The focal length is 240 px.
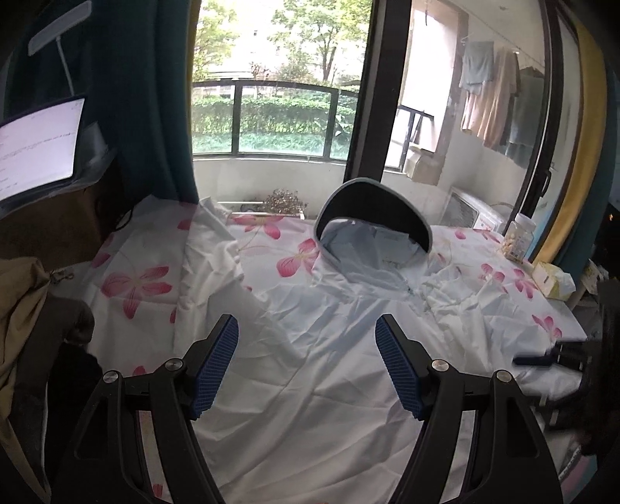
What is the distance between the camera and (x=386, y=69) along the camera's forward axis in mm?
377

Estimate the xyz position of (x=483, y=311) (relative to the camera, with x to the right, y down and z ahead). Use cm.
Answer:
(26.4, 8.8, 28.1)

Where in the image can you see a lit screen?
[39, 151]

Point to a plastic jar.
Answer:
(519, 237)

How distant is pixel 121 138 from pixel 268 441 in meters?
0.48

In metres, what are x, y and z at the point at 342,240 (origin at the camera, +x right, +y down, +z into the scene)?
(0.057, -0.021, 0.390)

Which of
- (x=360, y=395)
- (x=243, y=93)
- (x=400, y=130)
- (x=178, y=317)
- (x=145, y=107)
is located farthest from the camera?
(x=400, y=130)

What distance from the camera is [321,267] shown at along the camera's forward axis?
0.33m

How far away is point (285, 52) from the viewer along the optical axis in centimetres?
131.4

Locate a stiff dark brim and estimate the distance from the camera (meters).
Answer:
(372, 209), 0.434 meters

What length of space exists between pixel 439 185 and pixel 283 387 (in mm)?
2330

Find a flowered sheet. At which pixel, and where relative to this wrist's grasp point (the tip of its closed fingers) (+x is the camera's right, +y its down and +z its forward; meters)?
(132, 287), offset (-0.234, 0.011, 0.124)

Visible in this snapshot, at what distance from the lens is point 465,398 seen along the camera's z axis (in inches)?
2.29

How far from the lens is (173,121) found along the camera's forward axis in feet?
0.98

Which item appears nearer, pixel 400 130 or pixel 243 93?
pixel 243 93

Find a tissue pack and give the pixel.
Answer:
[554,281]

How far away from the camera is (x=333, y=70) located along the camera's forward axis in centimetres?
143.5

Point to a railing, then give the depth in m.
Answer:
(271,120), 1.627 m

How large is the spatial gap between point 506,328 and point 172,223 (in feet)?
1.89

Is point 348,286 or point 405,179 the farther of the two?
point 405,179

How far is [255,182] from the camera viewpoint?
70.01 inches

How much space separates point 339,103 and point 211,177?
1.16 meters

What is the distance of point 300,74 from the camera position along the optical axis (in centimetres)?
143.7
